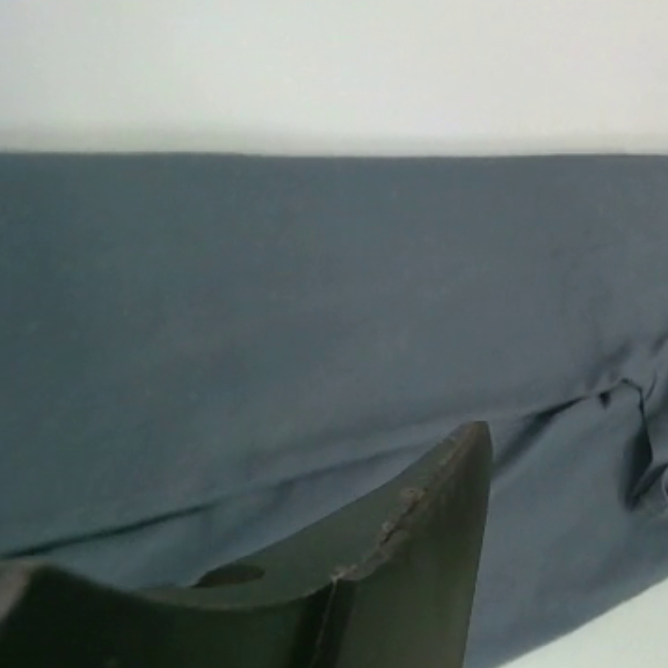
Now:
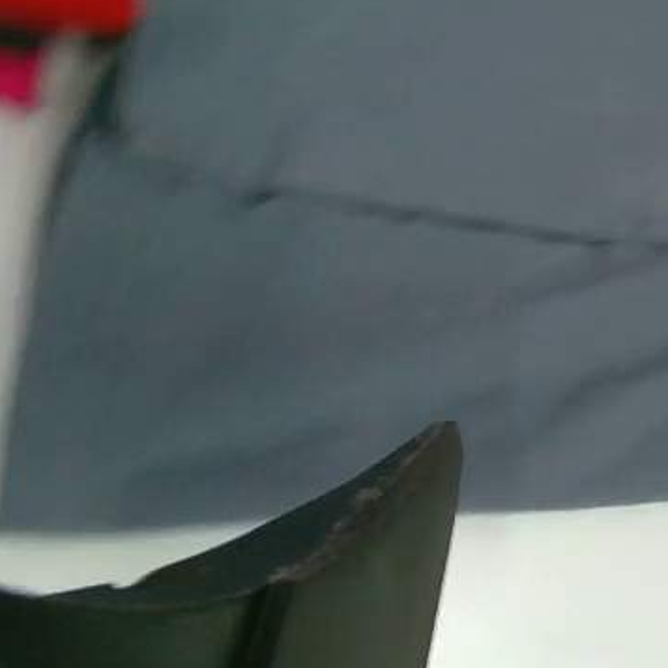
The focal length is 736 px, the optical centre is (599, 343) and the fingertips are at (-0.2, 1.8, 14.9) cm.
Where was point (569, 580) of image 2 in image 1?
out of view
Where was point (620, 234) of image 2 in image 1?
[222, 494]
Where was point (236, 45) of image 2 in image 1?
out of view
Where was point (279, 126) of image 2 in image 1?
out of view
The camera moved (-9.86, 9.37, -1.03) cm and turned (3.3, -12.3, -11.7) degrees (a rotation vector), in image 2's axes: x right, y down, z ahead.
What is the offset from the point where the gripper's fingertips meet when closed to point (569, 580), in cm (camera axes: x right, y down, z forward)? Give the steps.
Match in image 1: out of view, so can't triangulate
Estimated depth ~ 28.2 cm
Right of the camera = (x - centre x) * depth / focal length = (569 - 599) * 28.2 / 736 = -1.1 cm
Down from the camera = (y - centre y) * depth / focal length = (580 - 343) * 28.2 / 736 = 9.1 cm
Offset = (right, down, depth) - fingertips = (-1.1, 9.1, 28.2) - (-0.2, 1.8, 14.9) = (-0.9, 7.3, 13.3) cm
Between the fingers? no
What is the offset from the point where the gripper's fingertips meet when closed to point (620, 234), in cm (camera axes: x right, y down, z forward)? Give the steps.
Match in image 1: (222, 494)
Lens distortion: small
With the camera's turn undone = (222, 494) rotated by (-3.3, 12.3, 11.7) degrees = (376, 465)
Parallax in x = 376 - 620 = -244 px
Pixels from centre = 376 - 599 = -223 px
Depth = (focal length * move right - pixels from centre * move ahead) / parallax = (736 * (-9.86) - (-223) * (-1.03)) / (-244) = (-7256.96 - 229.69) / (-244) = -7486.65 / (-244) = 30.7 cm
Right of the camera = (x - centre x) * depth / focal length = (620 - 599) * 30.7 / 736 = 0.9 cm
Down from the camera = (y - centre y) * depth / focal length = (234 - 343) * 30.7 / 736 = -4.5 cm
Offset = (right, down, depth) - fingertips = (0.9, -4.5, 30.7) - (-0.2, 1.8, 14.9) = (1.1, -6.3, 15.8) cm
Between the fingers? no
